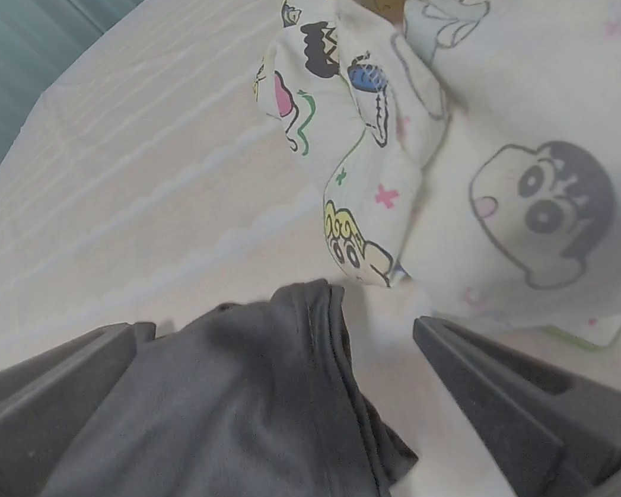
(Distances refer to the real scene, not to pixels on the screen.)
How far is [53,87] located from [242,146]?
1.17 metres

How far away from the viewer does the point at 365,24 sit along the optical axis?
0.09 metres

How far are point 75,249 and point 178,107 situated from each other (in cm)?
17.9

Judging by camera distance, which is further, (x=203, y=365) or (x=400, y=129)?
(x=203, y=365)

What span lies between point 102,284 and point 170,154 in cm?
12.4

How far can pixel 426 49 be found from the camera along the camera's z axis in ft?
0.29

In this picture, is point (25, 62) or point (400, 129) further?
point (25, 62)

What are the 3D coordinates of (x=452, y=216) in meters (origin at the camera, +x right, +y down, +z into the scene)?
(0.047, -0.009, 0.099)

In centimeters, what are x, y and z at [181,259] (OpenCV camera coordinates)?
(-8.3, 0.9, 19.1)

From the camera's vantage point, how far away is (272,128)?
0.658 feet

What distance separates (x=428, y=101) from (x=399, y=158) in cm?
2.4

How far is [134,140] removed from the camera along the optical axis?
0.923 feet

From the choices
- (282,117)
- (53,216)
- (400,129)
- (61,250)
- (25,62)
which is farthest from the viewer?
(25,62)

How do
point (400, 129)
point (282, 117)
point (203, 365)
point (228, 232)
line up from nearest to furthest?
1. point (400, 129)
2. point (203, 365)
3. point (282, 117)
4. point (228, 232)

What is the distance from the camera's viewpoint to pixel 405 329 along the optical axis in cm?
12.8

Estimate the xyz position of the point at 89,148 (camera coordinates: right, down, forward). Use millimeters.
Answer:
(-298, -123, 334)

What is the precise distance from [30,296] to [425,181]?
38.4cm

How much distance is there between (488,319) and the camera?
0.314ft

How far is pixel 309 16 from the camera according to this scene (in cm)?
16.4

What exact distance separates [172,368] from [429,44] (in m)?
0.17

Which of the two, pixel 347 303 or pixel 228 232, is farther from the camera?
pixel 228 232

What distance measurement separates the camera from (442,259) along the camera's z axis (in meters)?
0.10

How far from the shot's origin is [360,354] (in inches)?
5.18
